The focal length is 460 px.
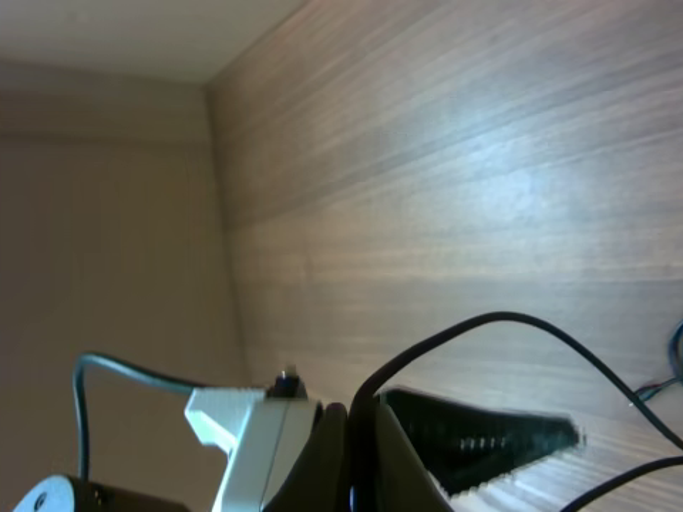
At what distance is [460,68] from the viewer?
17.88 inches

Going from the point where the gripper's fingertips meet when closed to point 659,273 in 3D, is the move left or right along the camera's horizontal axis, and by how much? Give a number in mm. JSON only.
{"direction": "right", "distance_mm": 241}

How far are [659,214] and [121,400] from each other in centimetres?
78.7

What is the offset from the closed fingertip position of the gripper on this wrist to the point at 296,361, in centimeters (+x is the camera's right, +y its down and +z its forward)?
(-7.6, 13.9, 66.6)

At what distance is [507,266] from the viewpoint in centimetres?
44.2

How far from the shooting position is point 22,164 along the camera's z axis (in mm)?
709

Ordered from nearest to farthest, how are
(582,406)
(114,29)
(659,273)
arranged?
(659,273) < (582,406) < (114,29)

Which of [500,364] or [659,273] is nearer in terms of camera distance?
[659,273]

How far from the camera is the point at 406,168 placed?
526 mm

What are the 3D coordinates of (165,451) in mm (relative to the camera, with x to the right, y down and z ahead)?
(-302, 337, 806)

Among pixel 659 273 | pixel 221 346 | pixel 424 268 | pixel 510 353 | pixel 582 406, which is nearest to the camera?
pixel 659 273

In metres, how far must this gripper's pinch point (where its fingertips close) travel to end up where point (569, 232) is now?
0.36

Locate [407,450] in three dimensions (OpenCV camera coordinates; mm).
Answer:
(10, 30, 71)

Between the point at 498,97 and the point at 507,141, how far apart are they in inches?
1.67

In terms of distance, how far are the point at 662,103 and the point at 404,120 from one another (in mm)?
256

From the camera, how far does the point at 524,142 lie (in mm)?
412

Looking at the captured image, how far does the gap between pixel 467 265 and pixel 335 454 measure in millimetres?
430

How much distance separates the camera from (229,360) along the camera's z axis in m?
0.89

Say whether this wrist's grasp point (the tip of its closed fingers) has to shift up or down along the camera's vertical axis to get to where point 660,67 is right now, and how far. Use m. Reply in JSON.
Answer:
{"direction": "up", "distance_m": 0.173}

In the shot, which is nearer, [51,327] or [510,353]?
[510,353]

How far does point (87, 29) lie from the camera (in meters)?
0.64

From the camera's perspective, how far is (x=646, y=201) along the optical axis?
1.123ft

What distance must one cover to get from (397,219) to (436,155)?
9.2cm

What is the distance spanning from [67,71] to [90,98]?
49 millimetres

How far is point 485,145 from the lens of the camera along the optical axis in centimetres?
44.4

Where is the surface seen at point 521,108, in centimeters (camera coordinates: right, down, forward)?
(16.4, -13.4, 41.0)

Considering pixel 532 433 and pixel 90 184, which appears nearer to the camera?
pixel 532 433
